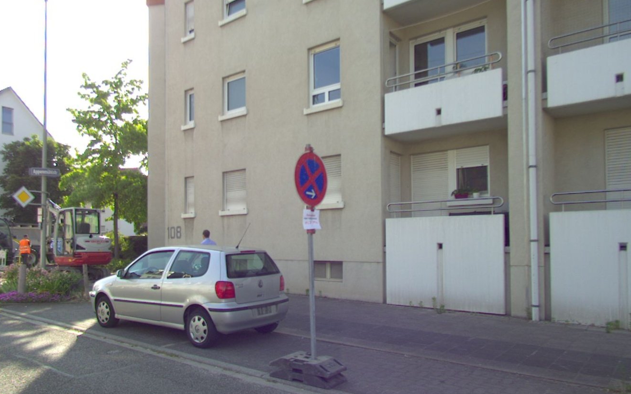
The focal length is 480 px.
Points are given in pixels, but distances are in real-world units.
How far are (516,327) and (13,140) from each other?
131ft

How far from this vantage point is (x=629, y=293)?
27.2ft

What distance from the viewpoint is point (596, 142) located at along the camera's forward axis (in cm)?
982

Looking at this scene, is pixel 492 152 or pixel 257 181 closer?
pixel 492 152

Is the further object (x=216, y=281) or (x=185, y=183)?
(x=185, y=183)

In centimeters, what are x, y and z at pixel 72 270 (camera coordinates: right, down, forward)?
(-804, 235, 1489)

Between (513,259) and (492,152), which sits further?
(492,152)

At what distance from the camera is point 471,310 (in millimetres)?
9601

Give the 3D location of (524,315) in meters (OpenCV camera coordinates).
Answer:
(3.75, 2.11, 9.07)

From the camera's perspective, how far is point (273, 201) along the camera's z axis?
41.5 feet

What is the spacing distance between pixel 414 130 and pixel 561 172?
291 cm

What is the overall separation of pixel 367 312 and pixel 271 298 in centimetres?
383

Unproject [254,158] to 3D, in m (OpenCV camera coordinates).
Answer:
(-1.70, -1.04, 13.15)

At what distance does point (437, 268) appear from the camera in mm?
10024

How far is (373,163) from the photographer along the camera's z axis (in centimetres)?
1106

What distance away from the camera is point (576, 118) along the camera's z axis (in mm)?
9932

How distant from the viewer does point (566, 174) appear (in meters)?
10.1

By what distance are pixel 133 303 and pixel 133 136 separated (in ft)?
55.6

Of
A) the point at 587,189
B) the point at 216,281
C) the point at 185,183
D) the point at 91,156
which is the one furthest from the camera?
the point at 91,156

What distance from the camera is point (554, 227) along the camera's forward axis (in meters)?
9.69

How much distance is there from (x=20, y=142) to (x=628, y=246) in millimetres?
41224

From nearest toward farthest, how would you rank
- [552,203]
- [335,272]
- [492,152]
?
1. [552,203]
2. [492,152]
3. [335,272]

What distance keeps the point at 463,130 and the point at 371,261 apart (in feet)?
10.9
